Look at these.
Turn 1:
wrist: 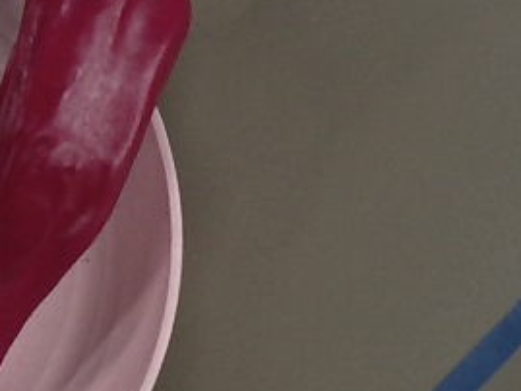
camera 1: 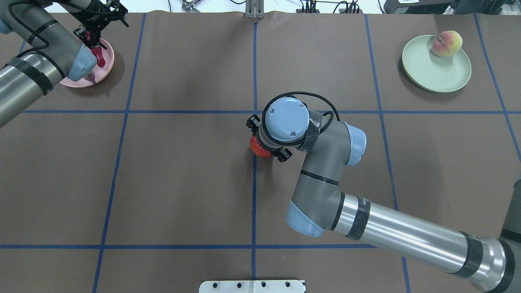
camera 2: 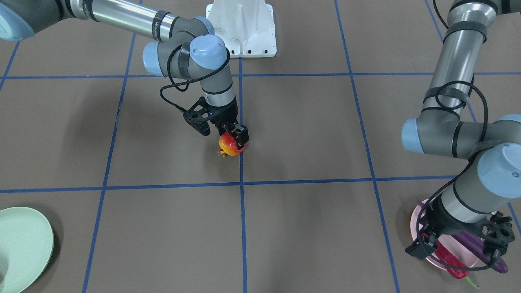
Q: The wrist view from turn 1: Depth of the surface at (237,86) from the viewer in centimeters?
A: 28.3 centimetres.
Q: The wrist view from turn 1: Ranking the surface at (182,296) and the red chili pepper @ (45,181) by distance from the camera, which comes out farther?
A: The surface at (182,296).
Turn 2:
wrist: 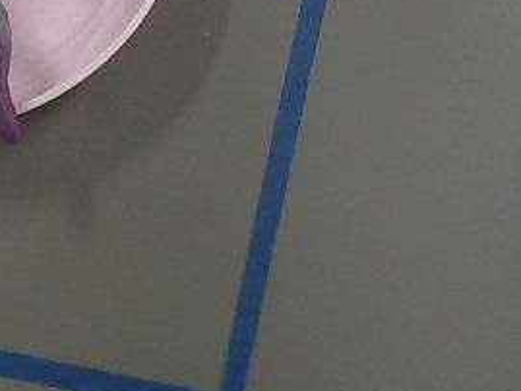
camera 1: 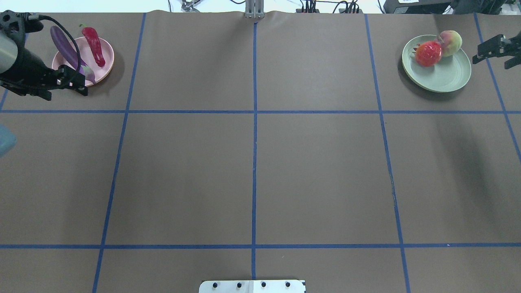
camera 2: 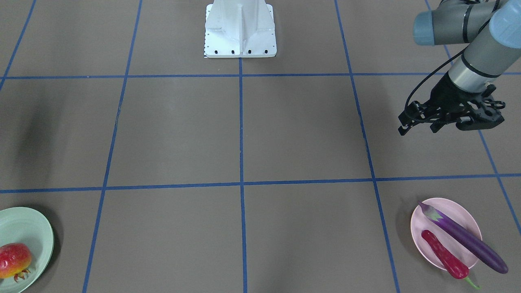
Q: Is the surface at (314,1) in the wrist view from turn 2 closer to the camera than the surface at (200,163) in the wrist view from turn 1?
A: No.
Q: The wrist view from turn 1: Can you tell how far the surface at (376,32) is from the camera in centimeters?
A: 29.5 centimetres.
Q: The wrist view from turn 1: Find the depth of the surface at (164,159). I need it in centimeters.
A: 24.5 centimetres.
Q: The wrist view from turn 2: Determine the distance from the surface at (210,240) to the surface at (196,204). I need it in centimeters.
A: 1.6 centimetres.
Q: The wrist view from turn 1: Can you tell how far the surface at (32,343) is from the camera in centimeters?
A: 25.3 centimetres.
